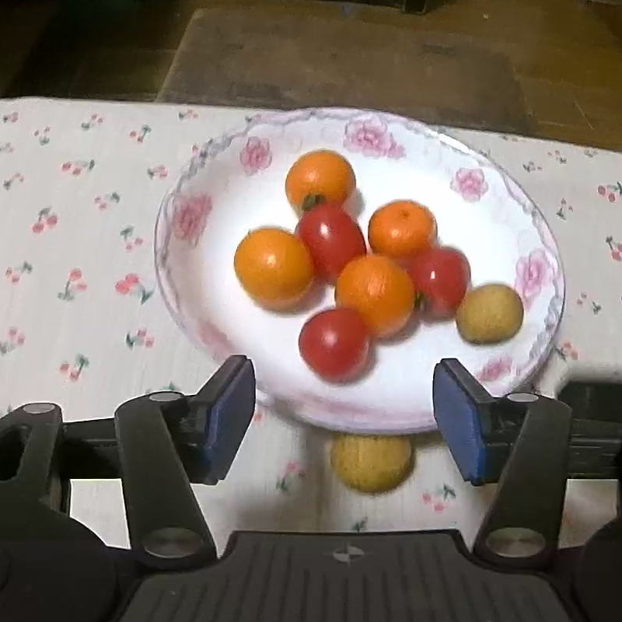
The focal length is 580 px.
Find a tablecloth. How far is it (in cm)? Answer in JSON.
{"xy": [0, 258], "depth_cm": 25.2}
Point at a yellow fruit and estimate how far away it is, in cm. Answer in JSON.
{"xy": [371, 462], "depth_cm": 19.8}
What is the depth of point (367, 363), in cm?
24.4
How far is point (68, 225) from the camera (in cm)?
27.4
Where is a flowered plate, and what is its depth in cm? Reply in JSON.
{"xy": [536, 274], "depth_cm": 26.5}
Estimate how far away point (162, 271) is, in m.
0.225
